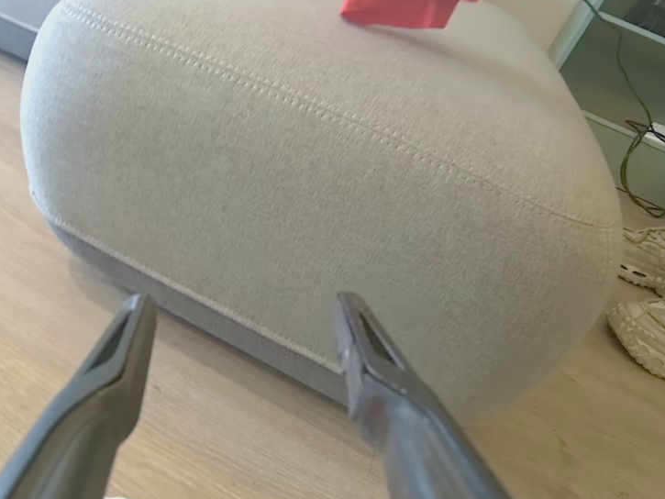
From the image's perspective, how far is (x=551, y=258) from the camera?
0.353 metres

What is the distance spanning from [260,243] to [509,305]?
7.99 inches

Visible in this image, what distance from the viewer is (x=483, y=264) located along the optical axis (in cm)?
35.4

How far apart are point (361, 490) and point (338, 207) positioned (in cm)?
32.0

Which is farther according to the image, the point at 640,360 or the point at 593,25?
the point at 593,25

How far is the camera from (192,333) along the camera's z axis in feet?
1.808

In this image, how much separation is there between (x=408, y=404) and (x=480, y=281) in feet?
0.981

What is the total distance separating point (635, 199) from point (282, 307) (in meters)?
1.424

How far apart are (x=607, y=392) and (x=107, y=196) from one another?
78.8 cm

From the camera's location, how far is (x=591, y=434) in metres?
0.684

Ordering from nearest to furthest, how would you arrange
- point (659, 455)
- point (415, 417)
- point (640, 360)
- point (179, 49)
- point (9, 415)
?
point (415, 417) < point (179, 49) < point (9, 415) < point (659, 455) < point (640, 360)

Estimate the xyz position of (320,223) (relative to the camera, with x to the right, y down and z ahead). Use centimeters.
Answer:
(-1.1, -2.1, 36.7)

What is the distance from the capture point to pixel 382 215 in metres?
0.354

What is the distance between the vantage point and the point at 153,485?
1.325 ft

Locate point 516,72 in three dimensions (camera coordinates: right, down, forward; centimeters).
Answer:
(18.3, -17.9, 48.3)

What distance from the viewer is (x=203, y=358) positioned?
1.744ft

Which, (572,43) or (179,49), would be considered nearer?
(179,49)

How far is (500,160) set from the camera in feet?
1.147

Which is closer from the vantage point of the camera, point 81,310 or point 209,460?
point 209,460

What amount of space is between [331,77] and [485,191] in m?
0.145

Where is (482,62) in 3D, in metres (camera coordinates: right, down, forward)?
(0.145, -0.184, 0.466)

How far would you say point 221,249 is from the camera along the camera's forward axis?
15.91 inches

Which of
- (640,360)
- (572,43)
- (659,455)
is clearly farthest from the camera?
(572,43)
